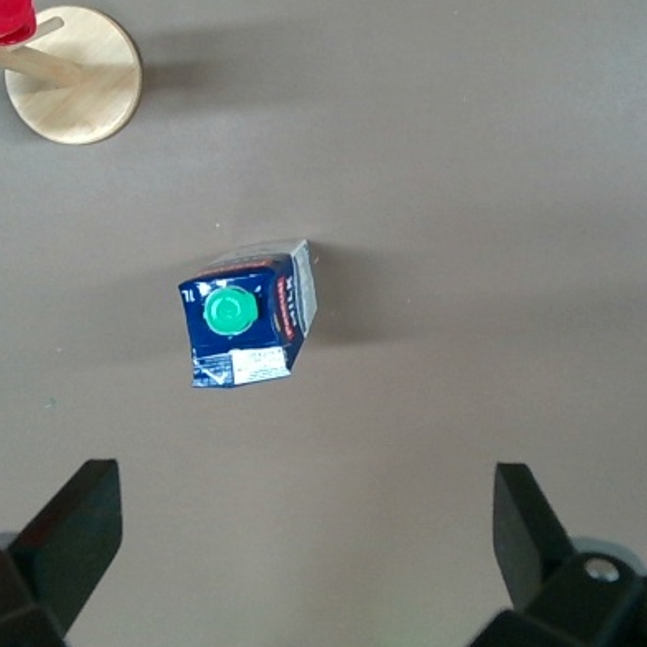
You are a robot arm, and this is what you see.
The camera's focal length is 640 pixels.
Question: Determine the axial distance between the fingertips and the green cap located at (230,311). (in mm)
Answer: 263 millimetres

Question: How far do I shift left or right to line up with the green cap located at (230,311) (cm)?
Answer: left by 6.8 centimetres

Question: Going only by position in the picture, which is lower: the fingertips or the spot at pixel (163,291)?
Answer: the fingertips

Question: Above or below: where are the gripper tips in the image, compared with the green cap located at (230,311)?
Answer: below

